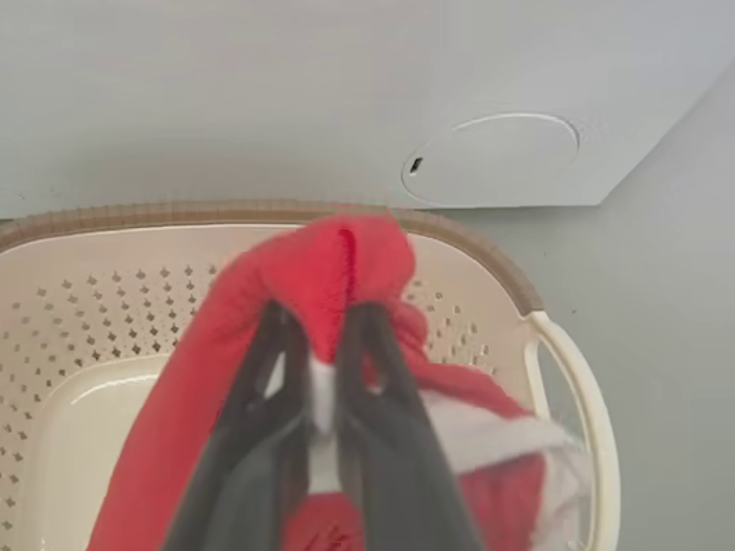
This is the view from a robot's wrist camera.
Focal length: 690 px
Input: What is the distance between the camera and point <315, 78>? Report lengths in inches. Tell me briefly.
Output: Point <315, 78> is at a depth of 13.9 in.
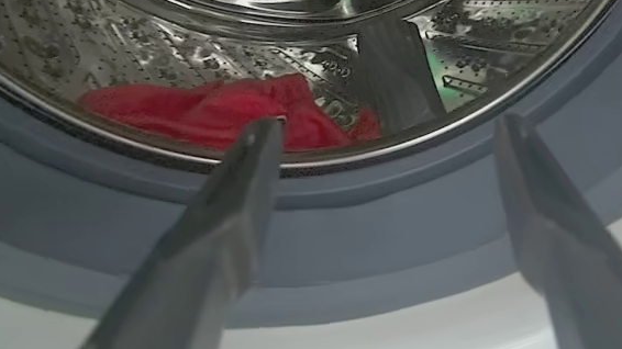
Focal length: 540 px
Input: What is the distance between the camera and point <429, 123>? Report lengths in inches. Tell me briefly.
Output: Point <429, 123> is at a depth of 11.6 in.
